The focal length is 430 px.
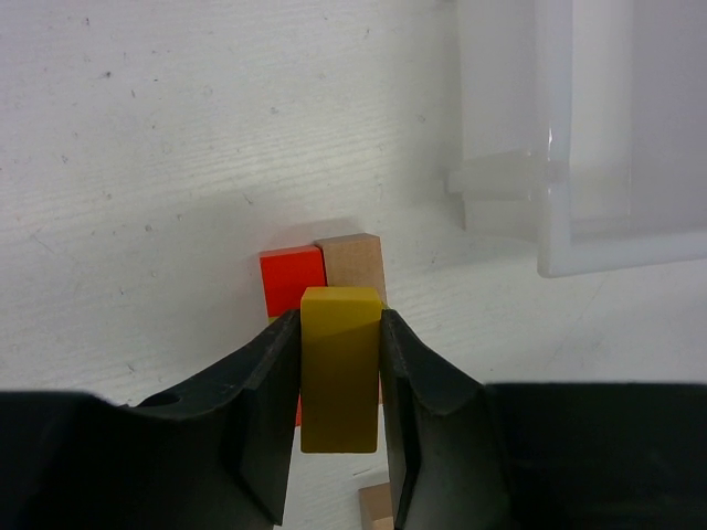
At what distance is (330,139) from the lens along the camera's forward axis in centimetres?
20.6

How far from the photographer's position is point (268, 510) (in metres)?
0.091

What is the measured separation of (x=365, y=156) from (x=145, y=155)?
0.099 metres

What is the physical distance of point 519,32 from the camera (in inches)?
8.46

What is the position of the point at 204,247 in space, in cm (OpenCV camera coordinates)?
(-7.1, -0.9, 19.7)

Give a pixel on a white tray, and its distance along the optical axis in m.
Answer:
(574, 248), 0.167 m

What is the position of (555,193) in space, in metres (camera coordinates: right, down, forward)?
(0.073, -0.028, 0.161)

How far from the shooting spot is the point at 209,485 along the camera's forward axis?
0.201ft

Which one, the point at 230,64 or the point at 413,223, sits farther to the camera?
the point at 413,223

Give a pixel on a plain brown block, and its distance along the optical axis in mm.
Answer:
(354,260), 186 mm

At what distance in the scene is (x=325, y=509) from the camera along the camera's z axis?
0.229 m

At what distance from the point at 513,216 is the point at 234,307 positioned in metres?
0.139

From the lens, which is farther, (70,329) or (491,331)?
(491,331)

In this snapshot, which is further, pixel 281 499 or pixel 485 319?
pixel 485 319

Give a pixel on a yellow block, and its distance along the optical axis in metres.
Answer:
(340, 375), 0.136 metres

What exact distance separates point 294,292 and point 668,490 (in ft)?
0.532

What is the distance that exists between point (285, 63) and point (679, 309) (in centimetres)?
28.1

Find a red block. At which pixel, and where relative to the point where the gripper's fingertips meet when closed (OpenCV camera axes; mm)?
(289, 276), offset (-22, -21, 34)

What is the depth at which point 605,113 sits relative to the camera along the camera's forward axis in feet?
0.795

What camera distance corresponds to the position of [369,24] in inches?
8.00

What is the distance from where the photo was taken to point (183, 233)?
7.63 inches
